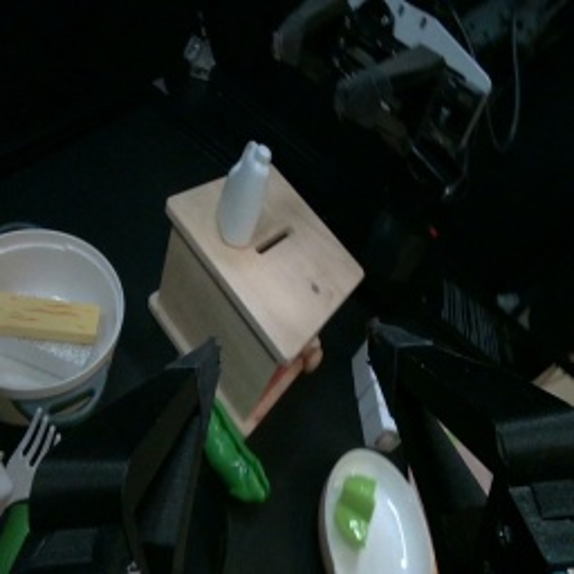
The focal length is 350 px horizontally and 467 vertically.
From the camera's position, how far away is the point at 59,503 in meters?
0.068

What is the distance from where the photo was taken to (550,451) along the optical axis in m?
0.072

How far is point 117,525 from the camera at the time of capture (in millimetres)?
68

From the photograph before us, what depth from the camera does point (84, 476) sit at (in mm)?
69

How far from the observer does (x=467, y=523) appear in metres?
0.099

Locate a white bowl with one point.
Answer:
(57, 254)

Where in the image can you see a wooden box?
(261, 265)

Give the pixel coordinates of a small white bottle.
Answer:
[247,196]

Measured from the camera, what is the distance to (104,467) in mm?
70

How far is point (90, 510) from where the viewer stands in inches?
2.68

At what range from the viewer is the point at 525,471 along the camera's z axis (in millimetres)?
71
